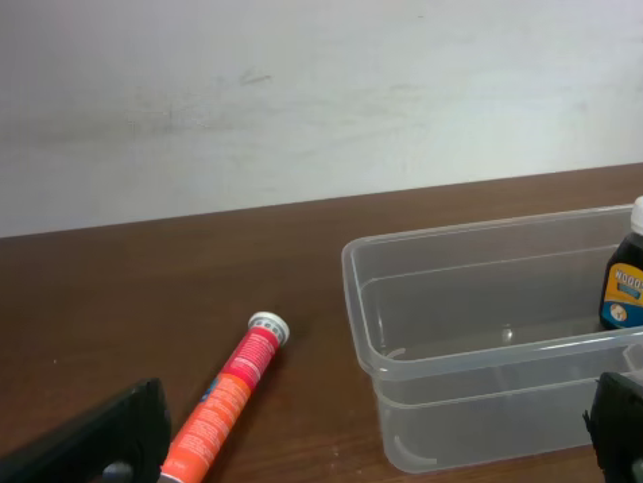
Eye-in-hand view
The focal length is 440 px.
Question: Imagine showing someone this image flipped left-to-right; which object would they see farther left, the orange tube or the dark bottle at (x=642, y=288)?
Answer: The dark bottle

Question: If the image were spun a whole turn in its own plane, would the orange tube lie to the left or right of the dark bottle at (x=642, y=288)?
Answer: Left

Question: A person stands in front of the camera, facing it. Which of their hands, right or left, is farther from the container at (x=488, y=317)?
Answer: Right

